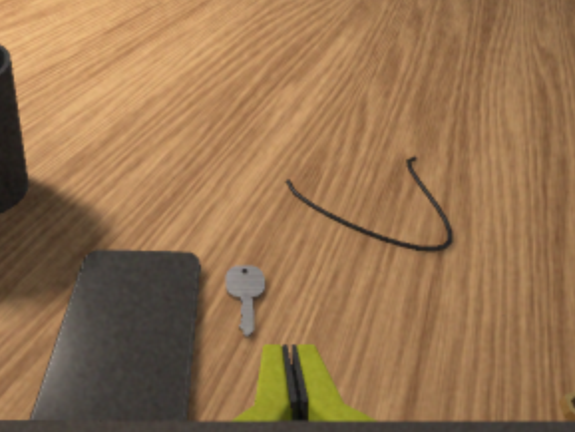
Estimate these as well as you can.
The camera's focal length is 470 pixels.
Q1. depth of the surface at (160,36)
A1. 20.7 inches.

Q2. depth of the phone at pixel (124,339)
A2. 9.8 inches.

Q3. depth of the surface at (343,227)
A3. 13.2 inches.

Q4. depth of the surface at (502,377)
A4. 10.6 inches.

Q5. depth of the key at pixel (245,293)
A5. 11.1 inches.

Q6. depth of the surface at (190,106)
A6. 16.7 inches.

